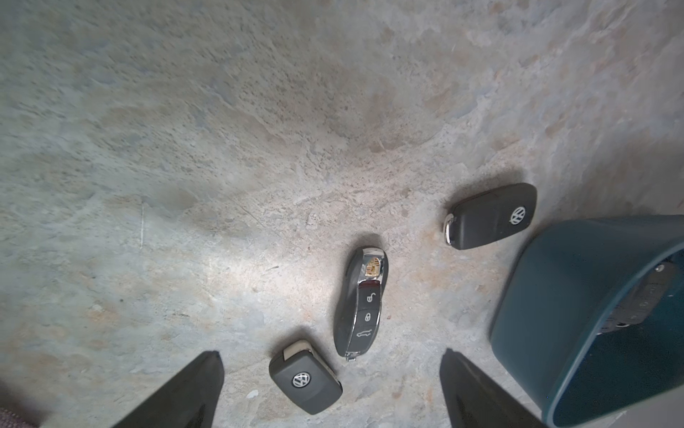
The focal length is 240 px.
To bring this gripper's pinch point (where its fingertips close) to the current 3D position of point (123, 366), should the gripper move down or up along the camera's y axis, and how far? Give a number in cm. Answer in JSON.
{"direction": "down", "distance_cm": 2.8}

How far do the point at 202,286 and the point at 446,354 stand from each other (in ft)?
0.417

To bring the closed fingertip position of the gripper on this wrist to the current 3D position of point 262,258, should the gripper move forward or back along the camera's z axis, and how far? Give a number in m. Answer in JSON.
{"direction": "forward", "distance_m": 0.046}

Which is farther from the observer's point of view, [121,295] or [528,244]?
[528,244]

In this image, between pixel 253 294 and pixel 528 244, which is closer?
pixel 253 294

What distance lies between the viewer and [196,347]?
0.150 m

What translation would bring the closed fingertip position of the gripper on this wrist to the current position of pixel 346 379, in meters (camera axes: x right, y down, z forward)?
(0.012, 0.070, 0.104)

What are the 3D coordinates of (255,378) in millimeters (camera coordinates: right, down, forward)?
(-55, 104, 172)

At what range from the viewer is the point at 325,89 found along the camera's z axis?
0.118m

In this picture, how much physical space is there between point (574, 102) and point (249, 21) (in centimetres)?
20.6

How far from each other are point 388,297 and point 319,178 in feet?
0.330

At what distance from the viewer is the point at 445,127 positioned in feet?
0.466

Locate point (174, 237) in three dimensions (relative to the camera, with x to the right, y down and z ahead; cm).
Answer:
(-8.2, 0.6, 12.4)

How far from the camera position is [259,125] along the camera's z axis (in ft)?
0.380

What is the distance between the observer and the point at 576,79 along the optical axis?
0.154 metres

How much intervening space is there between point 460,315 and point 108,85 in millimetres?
265

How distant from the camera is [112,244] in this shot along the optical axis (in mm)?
117

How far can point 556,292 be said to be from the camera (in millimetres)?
168

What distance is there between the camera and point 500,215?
0.513ft

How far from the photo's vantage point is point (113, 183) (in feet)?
0.356

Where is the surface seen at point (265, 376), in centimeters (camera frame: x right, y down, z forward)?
(-4.8, 10.4, 17.4)

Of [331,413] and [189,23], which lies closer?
[189,23]

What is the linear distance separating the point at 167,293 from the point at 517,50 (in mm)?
235

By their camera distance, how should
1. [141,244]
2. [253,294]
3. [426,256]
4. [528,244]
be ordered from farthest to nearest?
[528,244] > [426,256] > [253,294] > [141,244]

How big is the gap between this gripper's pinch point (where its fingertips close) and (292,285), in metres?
0.065

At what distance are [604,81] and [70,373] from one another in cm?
37.1

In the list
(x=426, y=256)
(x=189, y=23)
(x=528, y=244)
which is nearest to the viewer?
(x=189, y=23)
